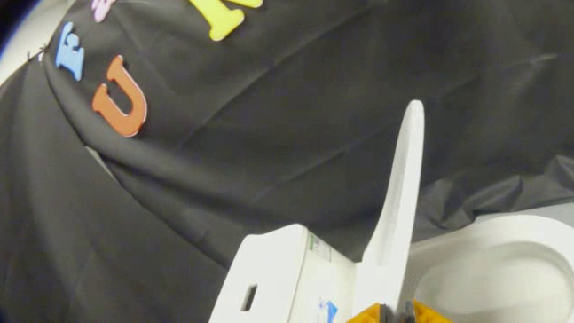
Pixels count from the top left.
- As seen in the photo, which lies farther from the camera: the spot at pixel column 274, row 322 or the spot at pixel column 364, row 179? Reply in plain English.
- The spot at pixel column 364, row 179, it's more distant.
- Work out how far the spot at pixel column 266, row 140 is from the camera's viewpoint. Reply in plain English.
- The spot at pixel column 266, row 140 sits about 39.8 inches away.
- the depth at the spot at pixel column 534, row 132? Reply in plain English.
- I'd estimate 26.3 inches.
